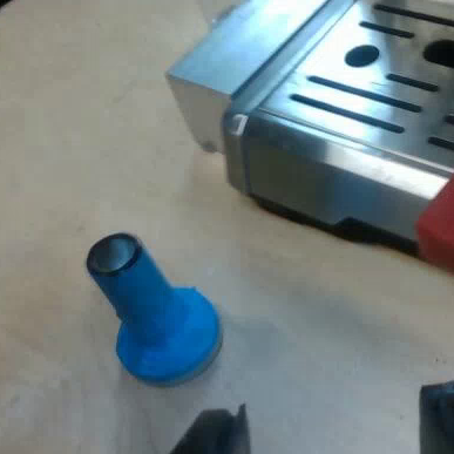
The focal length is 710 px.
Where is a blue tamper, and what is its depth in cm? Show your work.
Pixel: (160, 318)
Endpoints: (133, 236), (184, 379)
Size in the image = √((184 − 133)² + (379 − 236)²) = 152 px
Real size ≈ 7.2 cm
Depth = focal length × real size / size in the image = 710 × 7.2 / 152 = 33.6 cm
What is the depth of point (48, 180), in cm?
45.4
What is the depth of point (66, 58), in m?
0.540
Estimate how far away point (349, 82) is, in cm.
35.8
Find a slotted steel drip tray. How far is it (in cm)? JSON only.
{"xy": [399, 100], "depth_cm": 34.3}
